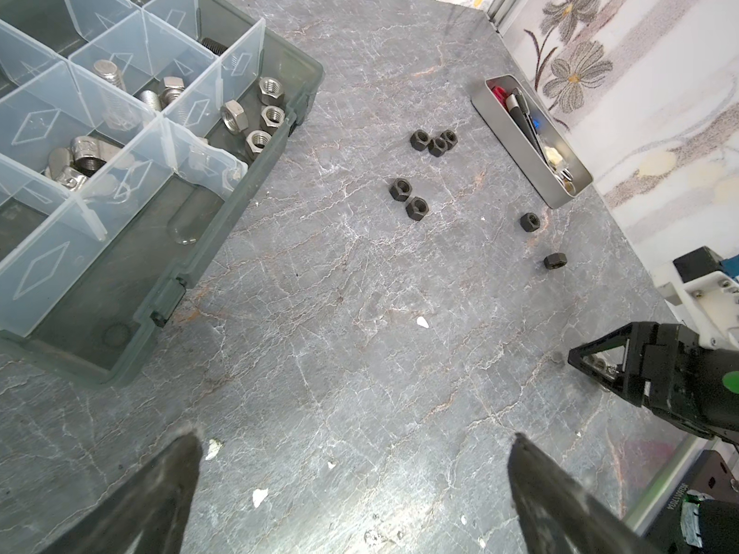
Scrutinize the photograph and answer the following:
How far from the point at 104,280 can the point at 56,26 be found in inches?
7.97

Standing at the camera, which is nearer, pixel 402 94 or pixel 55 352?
pixel 55 352

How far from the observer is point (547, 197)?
1.459 feet

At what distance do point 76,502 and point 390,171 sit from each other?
0.346 m

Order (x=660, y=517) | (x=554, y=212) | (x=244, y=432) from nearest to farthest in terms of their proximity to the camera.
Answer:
(x=244, y=432) < (x=660, y=517) < (x=554, y=212)

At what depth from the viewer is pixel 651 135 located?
1.726 feet

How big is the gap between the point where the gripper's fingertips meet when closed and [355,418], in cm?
15.3

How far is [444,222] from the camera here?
355 millimetres

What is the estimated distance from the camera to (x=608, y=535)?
0.064 metres

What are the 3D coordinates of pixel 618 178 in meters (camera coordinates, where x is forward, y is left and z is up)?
(0.577, -0.443, 0.165)

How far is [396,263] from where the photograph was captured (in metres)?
0.306

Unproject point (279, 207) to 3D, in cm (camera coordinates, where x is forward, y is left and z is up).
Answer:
(27.5, 8.2, 5.8)

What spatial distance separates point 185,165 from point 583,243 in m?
0.493

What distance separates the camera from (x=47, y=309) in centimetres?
17.7

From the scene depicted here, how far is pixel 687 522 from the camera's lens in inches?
12.55

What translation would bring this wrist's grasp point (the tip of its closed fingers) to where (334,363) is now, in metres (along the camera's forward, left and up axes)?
(0.152, 0.022, -0.014)

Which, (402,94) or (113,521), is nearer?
(113,521)

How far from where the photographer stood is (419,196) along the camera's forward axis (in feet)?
1.156

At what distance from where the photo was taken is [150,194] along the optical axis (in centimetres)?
22.3

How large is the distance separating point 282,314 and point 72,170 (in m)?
0.168

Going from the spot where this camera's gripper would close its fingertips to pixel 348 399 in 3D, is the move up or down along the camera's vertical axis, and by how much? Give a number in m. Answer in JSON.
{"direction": "down", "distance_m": 0.039}

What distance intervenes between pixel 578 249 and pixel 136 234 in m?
0.509

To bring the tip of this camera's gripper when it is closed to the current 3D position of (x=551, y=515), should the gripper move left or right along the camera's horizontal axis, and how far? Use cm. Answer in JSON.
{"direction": "right", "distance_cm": 4.9}

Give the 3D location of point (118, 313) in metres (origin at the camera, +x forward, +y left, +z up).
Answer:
(0.197, 0.167, -0.023)

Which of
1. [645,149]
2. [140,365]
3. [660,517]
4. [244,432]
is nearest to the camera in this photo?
[140,365]

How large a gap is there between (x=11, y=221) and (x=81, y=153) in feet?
0.194

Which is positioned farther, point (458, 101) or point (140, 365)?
point (458, 101)
